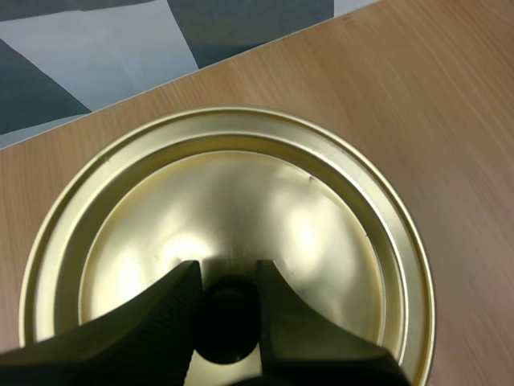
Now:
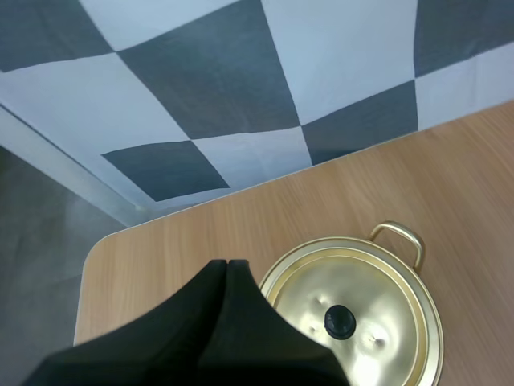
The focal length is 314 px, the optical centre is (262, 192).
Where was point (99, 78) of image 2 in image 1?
out of view
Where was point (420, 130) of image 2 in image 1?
[336, 17]
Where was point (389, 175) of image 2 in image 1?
[299, 77]
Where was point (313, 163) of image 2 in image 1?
[199, 66]
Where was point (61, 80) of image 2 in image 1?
out of view
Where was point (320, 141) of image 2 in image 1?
[203, 29]
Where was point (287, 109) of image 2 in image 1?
out of view
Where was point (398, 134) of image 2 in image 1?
[309, 22]
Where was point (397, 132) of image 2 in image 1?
[308, 18]
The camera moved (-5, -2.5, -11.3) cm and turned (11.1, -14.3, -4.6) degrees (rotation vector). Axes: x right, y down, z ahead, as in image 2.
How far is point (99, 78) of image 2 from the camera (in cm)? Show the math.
Same point in image 1: out of view, so can't triangulate
Estimated depth ≈ 35.6 cm
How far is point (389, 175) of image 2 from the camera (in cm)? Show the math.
Same point in image 1: (299, 77)
Lens distortion: small
With the camera's turn undone = (299, 77) rotated by (-11.1, 14.3, 4.6) degrees = (386, 144)
Parallax in y = 144 - 175 = -31 px
Pixels from centre = 144 - 192 = -48 px
Depth = (focal length · move down - pixels from centre · move ahead) / parallax = (314 · (-2.5) - (-48) · (-11.3)) / (-31) = (-785 - 542.4) / (-31) = -1327.4 / (-31) = 42.8 cm
